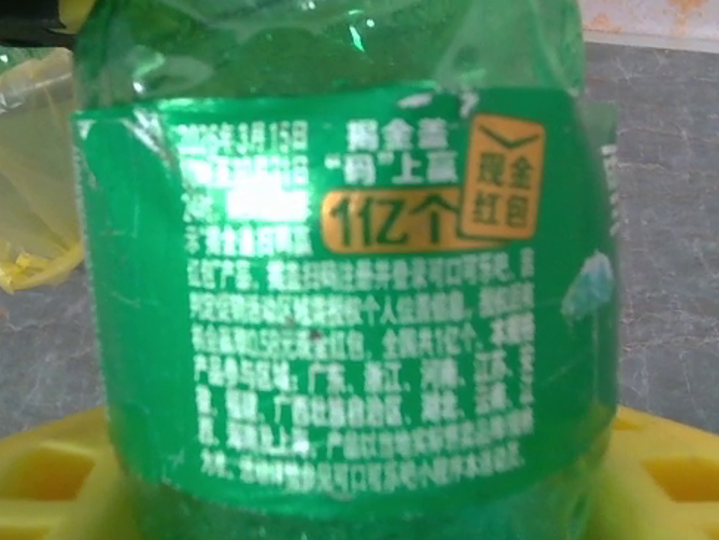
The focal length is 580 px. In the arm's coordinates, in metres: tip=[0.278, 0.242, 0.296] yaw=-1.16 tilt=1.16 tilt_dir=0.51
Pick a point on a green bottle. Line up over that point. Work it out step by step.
Green bottle: pixel (345, 154)
Where the gripper would land: (378, 418)
Gap right in the picture ≈ 0.010 m (measured in the arm's xy plane; from this camera angle, the point appears left of the landing spot)
Gap up in the picture ≈ 0.003 m
Picture right, in the arm's axes = (cos(yaw), sin(yaw)) = (cos(-1.16), sin(-1.16)) = (0.399, -0.917)
Picture up, in the arm's axes = (-sin(yaw), cos(yaw)) = (0.917, 0.399)
Move = gap right · picture right + gap up · picture up = 0.010 · (0.399, -0.917) + 0.003 · (0.917, 0.399) = (0.007, -0.008) m
New position = tip + move = (0.278, 0.242) + (0.007, -0.008) = (0.285, 0.234) m
Length of the move = √(0.007² + (-0.008)²) = 0.011 m
Lined up to begin with (within 0.02 m)? 0.011 < 0.02, so yes
